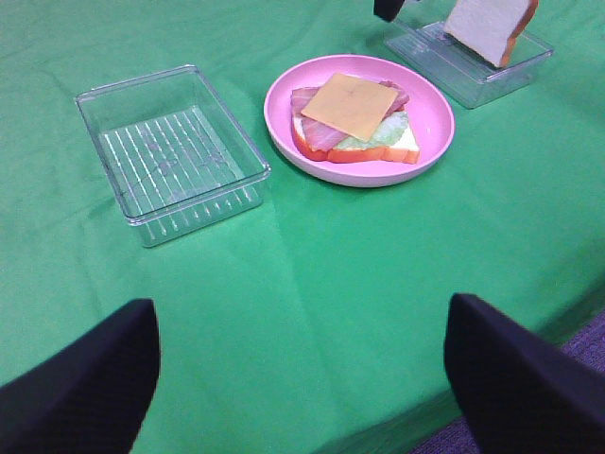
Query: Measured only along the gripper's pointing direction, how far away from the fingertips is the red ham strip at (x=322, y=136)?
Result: 38.7 cm
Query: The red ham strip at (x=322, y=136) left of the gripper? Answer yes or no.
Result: no
